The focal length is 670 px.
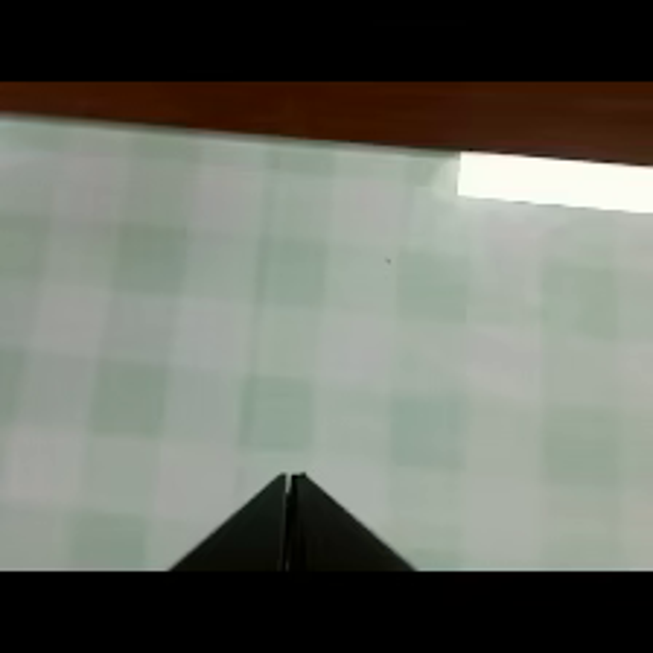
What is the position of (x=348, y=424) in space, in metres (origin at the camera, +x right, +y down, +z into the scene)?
(0.034, 0.032, 0.350)

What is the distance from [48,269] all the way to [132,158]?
3.18 inches

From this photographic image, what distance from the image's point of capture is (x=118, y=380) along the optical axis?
35.7 cm

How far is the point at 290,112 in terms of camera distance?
1.319 ft

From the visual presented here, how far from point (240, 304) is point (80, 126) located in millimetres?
148

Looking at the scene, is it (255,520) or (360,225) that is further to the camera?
(360,225)

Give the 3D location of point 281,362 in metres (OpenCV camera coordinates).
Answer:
(-0.001, 0.000, 0.358)

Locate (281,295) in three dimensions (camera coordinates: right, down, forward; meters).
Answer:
(-0.001, -0.037, 0.367)

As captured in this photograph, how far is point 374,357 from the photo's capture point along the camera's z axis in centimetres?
35.8

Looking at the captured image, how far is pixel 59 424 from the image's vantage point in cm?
35.2

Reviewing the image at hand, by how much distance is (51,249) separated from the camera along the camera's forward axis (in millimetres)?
377

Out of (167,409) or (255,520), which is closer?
(255,520)

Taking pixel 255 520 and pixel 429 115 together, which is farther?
pixel 429 115

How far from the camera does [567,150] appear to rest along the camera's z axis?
39.0 centimetres

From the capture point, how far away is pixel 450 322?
0.362 meters

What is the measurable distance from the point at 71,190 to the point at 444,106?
0.226m

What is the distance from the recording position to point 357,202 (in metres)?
0.380

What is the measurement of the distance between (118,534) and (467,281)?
0.228 m

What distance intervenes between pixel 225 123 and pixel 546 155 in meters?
0.189

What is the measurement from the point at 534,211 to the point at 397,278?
0.088m

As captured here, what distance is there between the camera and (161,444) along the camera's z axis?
0.348 m
